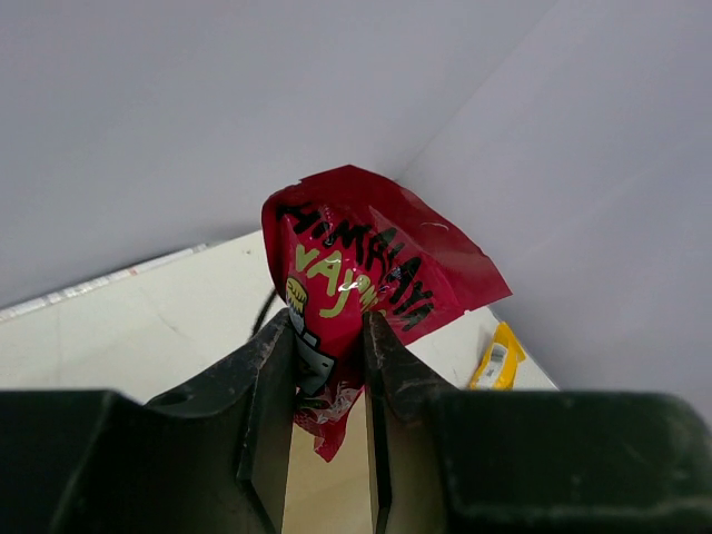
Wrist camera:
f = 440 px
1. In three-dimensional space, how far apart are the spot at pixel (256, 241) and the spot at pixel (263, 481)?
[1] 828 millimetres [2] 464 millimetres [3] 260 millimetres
[2] 464 millimetres
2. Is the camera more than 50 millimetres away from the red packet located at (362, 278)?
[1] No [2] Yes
[2] Yes
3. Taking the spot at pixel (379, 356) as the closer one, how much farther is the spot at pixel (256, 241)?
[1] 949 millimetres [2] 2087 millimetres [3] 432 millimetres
[3] 432 millimetres
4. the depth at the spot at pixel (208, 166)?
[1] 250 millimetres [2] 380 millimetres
[2] 380 millimetres
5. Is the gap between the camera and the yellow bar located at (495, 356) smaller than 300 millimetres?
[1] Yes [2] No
[2] No
